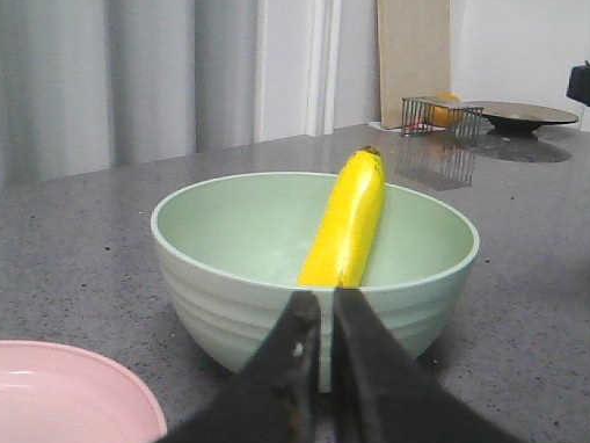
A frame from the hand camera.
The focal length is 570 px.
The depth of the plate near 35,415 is 30.5 cm.
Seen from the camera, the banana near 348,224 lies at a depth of 38.3 cm.
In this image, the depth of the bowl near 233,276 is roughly 27.5 cm.
